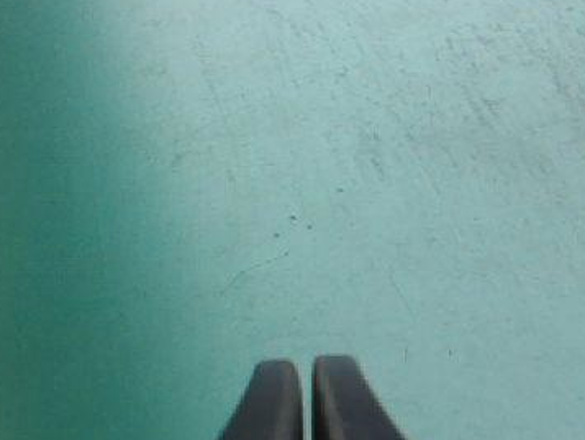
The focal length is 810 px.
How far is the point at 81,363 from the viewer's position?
33.1cm

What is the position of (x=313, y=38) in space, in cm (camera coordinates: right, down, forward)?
(1.2, -10.5, 46.4)

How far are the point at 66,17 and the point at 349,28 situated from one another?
17.5cm

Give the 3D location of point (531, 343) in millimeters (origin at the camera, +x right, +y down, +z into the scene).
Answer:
(94, 49, 321)

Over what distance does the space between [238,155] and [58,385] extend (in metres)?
0.143

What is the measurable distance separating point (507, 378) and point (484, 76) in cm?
18.4

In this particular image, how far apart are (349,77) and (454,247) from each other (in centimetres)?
12.8

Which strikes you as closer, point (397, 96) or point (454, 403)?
point (454, 403)

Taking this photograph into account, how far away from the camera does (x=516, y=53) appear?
442 millimetres

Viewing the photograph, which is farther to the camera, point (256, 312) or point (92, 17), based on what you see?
point (92, 17)

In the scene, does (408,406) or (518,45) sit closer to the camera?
(408,406)

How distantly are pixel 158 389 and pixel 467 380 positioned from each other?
12.0cm

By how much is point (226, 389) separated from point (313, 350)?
1.49 inches

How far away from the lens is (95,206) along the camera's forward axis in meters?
0.389

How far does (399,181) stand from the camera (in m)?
0.385

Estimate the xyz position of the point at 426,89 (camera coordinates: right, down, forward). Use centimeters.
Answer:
(7.1, -6.9, 42.8)

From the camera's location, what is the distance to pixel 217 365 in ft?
1.068

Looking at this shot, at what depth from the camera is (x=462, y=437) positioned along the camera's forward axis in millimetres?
297

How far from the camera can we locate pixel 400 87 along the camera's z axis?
0.431 metres

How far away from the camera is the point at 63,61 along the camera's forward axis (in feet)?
1.532

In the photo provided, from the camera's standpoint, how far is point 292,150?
404 mm
